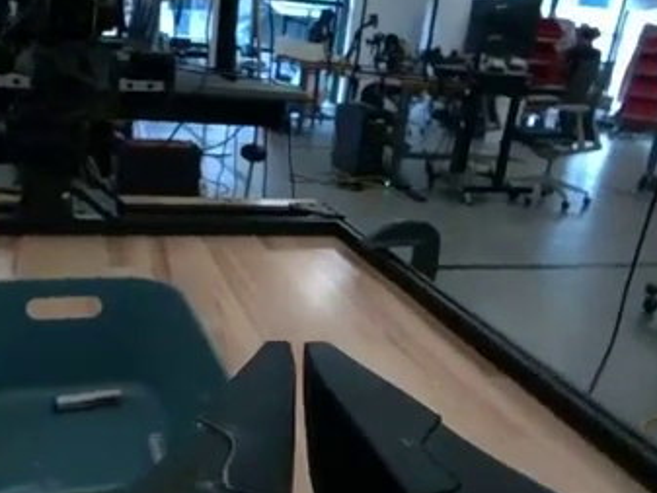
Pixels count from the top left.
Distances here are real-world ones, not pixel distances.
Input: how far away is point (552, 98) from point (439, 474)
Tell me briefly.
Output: My estimate is 498 centimeters.
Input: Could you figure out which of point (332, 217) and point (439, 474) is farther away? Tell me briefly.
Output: The more distant is point (332, 217).
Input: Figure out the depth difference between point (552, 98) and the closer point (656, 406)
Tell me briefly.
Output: Point (552, 98) is 247 centimeters farther back.
